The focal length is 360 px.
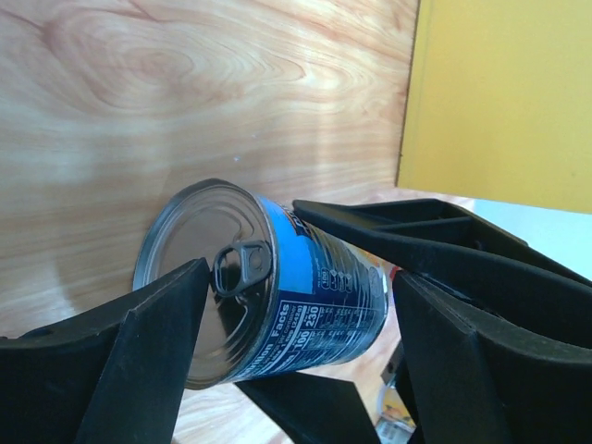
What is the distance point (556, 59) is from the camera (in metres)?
0.29

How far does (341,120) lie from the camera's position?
0.28 m

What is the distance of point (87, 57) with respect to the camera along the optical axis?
13.9 centimetres

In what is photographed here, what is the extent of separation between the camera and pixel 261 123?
0.716 ft

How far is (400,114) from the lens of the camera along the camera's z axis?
36.5 cm

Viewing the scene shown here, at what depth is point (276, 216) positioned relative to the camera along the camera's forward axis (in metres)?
0.15

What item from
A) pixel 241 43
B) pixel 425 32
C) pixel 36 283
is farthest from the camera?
pixel 425 32

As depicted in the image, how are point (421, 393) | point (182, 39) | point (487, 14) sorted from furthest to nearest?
point (487, 14) > point (182, 39) > point (421, 393)

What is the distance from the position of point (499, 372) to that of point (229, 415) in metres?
0.22

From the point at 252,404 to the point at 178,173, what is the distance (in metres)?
0.18

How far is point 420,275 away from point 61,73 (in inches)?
6.03

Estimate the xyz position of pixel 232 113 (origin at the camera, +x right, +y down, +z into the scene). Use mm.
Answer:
(-38, -62, 200)

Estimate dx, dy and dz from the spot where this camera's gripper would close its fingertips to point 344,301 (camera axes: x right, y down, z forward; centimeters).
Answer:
(2.0, 1.5, 1.3)

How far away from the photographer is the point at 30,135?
0.13m

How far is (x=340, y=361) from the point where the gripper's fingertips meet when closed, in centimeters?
6.1

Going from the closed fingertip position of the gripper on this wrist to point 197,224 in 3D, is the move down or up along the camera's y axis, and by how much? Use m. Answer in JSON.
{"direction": "up", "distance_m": 0.019}

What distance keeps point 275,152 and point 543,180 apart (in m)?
0.23

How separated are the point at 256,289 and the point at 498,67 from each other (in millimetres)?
306

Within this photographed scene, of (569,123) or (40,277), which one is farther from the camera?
(569,123)

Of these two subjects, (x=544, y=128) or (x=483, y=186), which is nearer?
(x=544, y=128)

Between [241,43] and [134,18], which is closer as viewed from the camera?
[134,18]

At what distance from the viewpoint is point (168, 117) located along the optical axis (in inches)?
6.73

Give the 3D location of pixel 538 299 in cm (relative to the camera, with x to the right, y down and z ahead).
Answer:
(7.2, 2.3, 10.9)

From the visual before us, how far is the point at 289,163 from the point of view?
0.25 metres

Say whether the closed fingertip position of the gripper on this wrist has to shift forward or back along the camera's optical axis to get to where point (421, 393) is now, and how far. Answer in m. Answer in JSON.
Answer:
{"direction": "back", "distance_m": 0.036}

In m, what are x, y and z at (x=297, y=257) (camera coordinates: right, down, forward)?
(-0.002, 0.013, 0.144)

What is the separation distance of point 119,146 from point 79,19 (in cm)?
4.8
